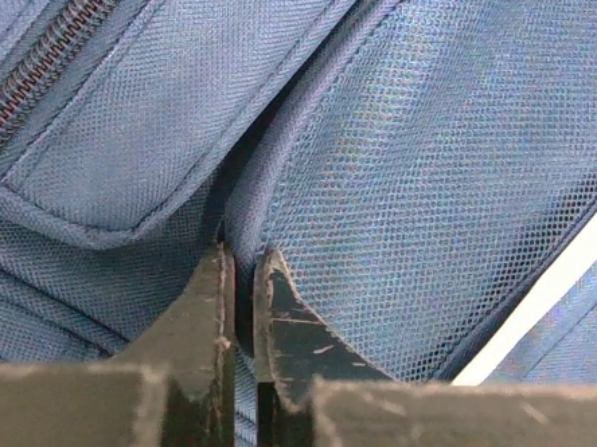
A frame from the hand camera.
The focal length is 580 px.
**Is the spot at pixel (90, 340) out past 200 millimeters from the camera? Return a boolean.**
False

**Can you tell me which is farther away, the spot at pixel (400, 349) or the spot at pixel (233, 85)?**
spot at pixel (400, 349)

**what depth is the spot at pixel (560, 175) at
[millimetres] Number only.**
181

